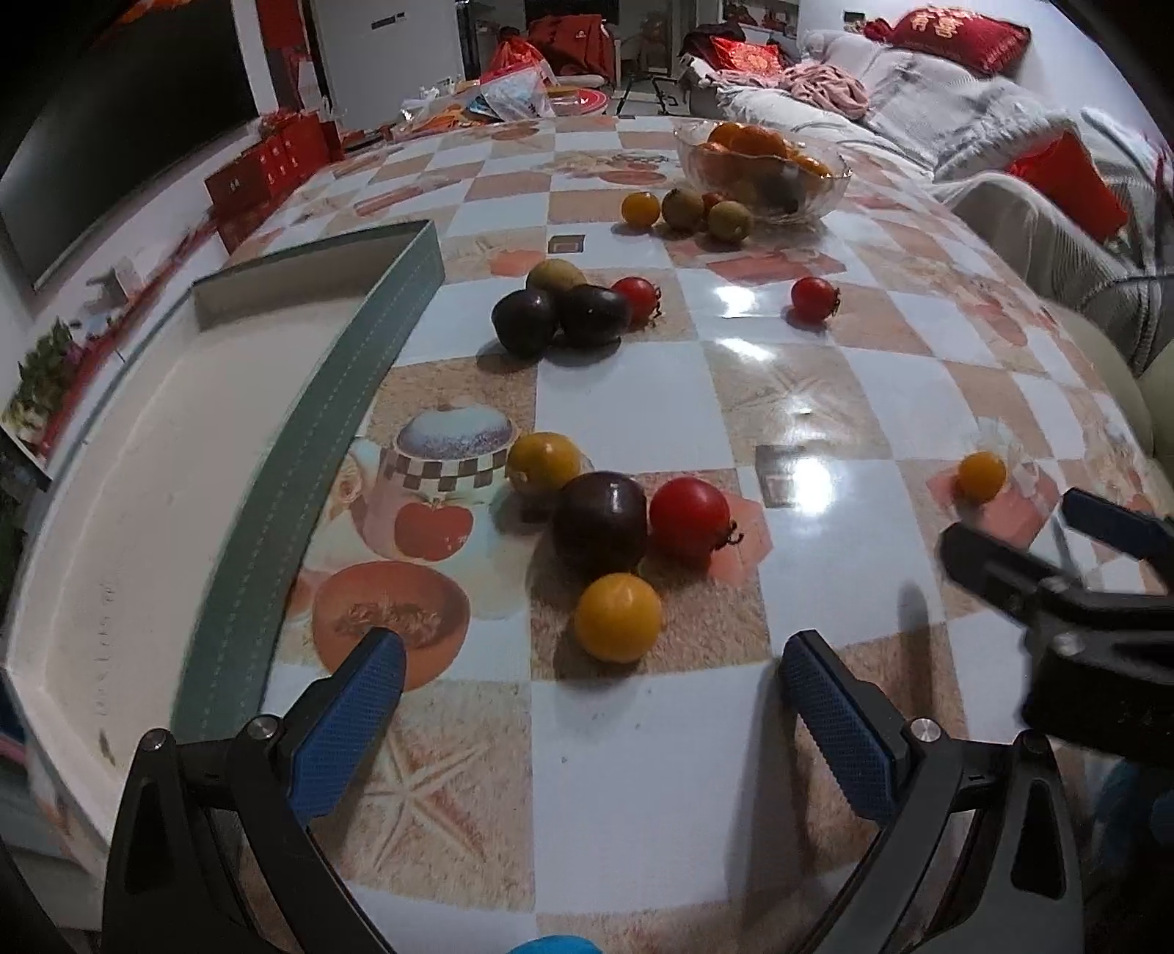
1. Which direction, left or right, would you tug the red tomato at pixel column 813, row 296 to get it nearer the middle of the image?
Left.
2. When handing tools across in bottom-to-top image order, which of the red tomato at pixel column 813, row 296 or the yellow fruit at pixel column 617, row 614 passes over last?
The red tomato.
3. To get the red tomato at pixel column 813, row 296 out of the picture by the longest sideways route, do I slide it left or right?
Left.
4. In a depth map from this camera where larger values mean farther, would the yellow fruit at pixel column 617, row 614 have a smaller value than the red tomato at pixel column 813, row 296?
Yes.
